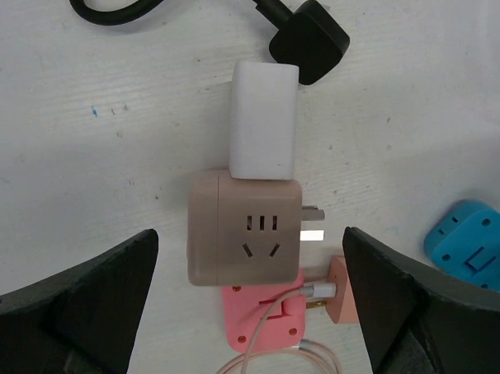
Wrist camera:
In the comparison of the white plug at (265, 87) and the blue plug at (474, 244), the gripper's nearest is the white plug.
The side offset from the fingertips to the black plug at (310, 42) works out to 30 mm to the right.
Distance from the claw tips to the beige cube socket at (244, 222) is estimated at 11 mm.
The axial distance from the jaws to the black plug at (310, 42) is 84 mm.
